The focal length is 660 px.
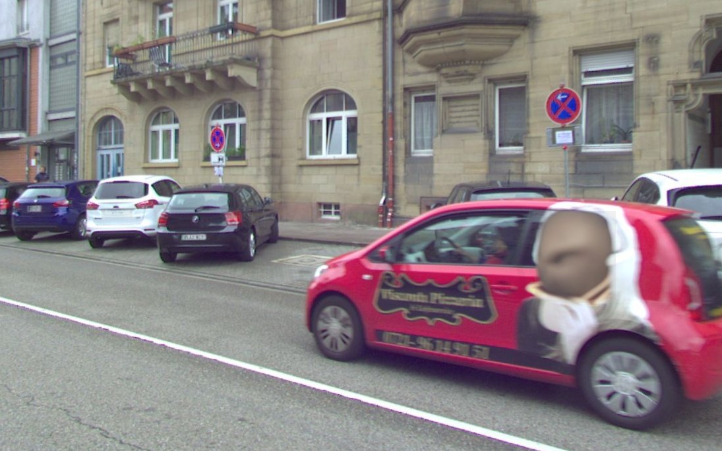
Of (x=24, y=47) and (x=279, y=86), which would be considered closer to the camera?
(x=279, y=86)

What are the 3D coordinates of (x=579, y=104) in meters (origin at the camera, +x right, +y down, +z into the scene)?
(3.50, -1.91, 10.73)

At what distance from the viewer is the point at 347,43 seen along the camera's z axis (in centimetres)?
1737

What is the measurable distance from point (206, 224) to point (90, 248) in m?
4.42

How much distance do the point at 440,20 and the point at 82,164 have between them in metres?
17.5

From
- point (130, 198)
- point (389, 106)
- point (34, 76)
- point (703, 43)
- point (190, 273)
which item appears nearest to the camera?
point (190, 273)

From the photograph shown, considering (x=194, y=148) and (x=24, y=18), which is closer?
(x=194, y=148)

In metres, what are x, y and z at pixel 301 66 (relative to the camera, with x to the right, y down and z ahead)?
(-1.71, -4.42, 18.41)

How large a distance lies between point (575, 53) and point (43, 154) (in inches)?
927

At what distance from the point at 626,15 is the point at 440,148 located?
16.0 ft

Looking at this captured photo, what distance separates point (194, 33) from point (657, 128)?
14.2 metres

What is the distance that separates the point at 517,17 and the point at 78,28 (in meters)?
19.2

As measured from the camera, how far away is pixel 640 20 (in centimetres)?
1295

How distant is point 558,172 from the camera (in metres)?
14.2

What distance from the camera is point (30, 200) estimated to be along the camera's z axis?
15391 millimetres

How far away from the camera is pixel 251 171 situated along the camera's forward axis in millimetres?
19241

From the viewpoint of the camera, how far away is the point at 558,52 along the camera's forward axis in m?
14.0

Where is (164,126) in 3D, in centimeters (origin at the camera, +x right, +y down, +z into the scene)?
(-701, -343, 2282)

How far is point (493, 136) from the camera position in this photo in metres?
15.2

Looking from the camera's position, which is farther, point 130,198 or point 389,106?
point 389,106

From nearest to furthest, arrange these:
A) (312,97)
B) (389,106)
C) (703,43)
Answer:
1. (703,43)
2. (389,106)
3. (312,97)

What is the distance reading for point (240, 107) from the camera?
64.0ft

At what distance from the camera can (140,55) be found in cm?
2259
